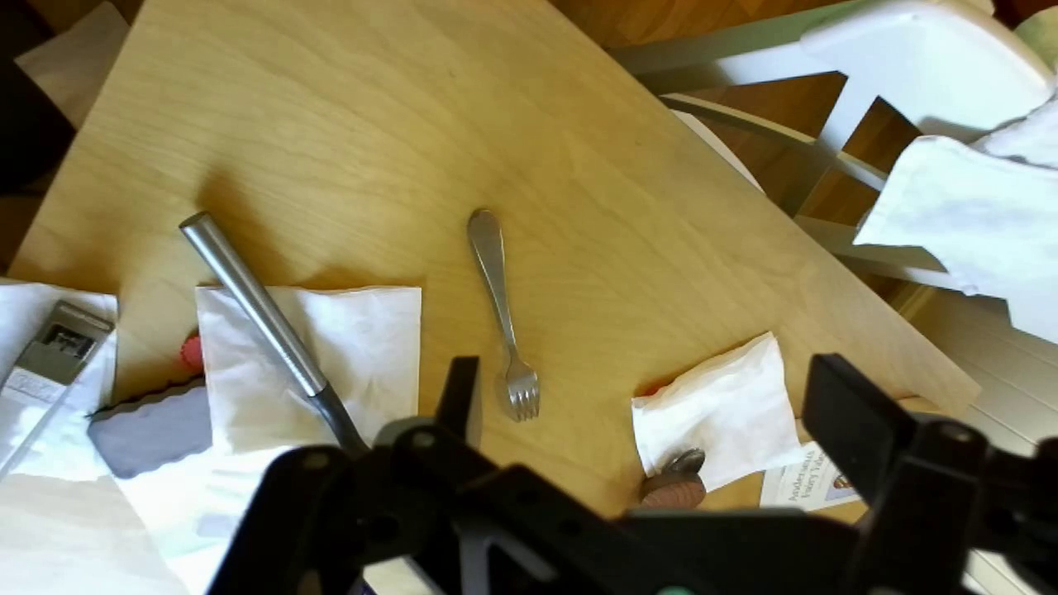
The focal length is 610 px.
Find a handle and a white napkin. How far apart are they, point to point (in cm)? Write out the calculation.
Handle: at (483, 226), depth: about 47.3 cm
White napkin: at (722, 411), depth: about 62.1 cm
Offset in the image plane: about 28.9 cm
Depth offset = 62.1 - 47.3 = 14.8 cm
Straight-line distance = sqrt(offset in the image plane^2 + depth offset^2) = sqrt(28.9^2 + 14.8^2) = 32.5 cm
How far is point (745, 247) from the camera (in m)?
0.56
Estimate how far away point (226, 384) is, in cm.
45.6
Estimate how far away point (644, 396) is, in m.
0.60
